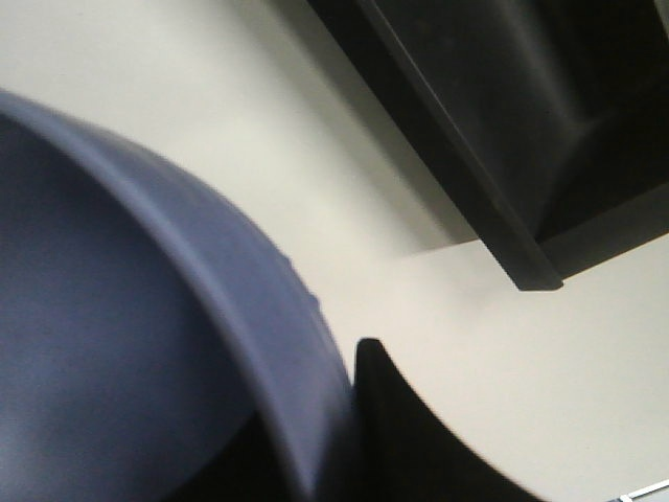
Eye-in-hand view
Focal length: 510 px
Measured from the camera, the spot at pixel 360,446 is 4 inches away.
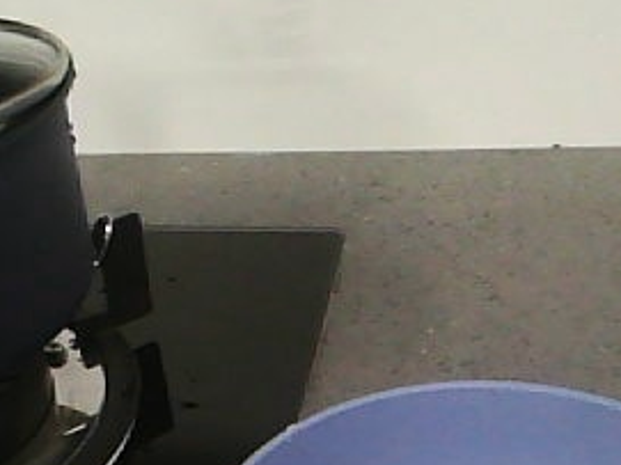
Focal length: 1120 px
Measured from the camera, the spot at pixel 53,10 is 25 inches away.
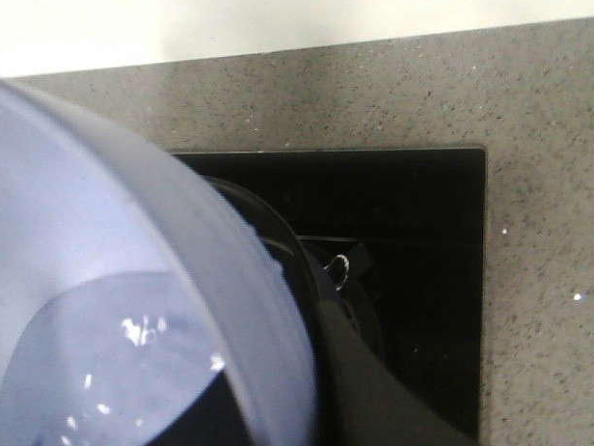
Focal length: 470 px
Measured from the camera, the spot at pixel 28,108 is 4 inches away.
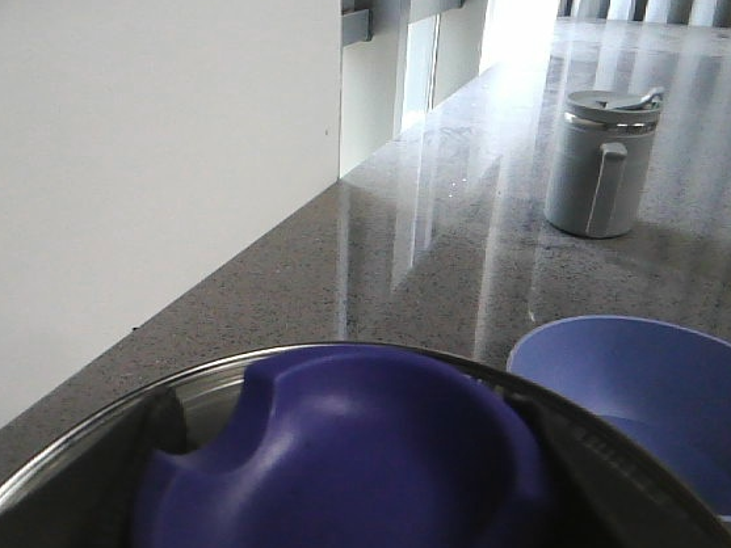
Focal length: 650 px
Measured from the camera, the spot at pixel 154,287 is 19 inches away.
